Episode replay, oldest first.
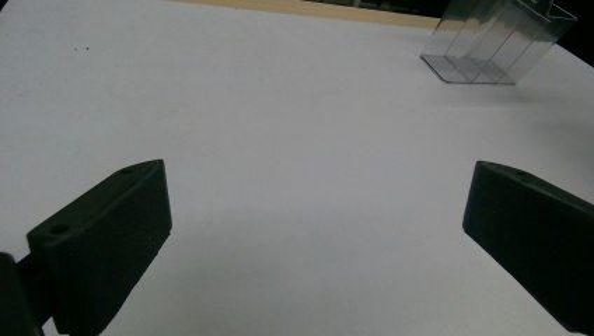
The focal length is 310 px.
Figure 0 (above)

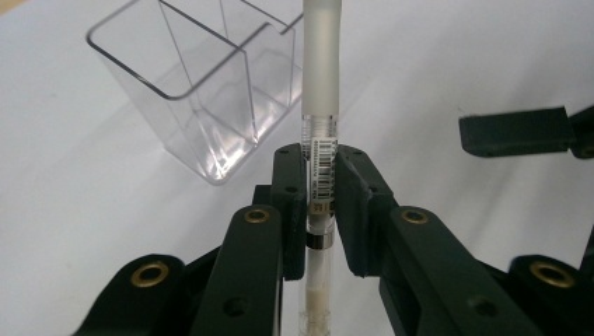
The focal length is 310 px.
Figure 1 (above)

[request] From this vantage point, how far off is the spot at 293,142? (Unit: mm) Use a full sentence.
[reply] The spot at 293,142 is at a depth of 238 millimetres.
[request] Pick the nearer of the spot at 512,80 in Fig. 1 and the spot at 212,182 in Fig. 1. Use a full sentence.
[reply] Looking at the spot at 512,80 in Fig. 1 and the spot at 212,182 in Fig. 1, what sits nearer the lens is the spot at 212,182 in Fig. 1.
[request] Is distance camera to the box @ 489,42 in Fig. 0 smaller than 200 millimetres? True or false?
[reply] False
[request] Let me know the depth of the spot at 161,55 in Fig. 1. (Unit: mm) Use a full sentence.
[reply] The estimated depth of the spot at 161,55 in Fig. 1 from the camera is 184 millimetres.
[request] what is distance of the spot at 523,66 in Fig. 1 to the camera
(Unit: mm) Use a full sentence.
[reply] The depth of the spot at 523,66 in Fig. 1 is 287 millimetres.
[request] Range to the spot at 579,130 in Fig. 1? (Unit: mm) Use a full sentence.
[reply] From the look of it, the spot at 579,130 in Fig. 1 is 133 millimetres from the camera.
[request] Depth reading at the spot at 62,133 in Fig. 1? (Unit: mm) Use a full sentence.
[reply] The spot at 62,133 in Fig. 1 appears at a camera distance of 230 millimetres.
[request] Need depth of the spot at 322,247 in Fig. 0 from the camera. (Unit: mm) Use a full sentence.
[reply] The estimated depth of the spot at 322,247 in Fig. 0 from the camera is 181 millimetres.
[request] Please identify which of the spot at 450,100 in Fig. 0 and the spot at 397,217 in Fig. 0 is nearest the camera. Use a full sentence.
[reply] Between the spot at 450,100 in Fig. 0 and the spot at 397,217 in Fig. 0, the one closer to the camera is the spot at 397,217 in Fig. 0.
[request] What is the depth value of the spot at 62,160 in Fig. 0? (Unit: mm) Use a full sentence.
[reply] Measured from the camera, the spot at 62,160 in Fig. 0 is 177 millimetres away.
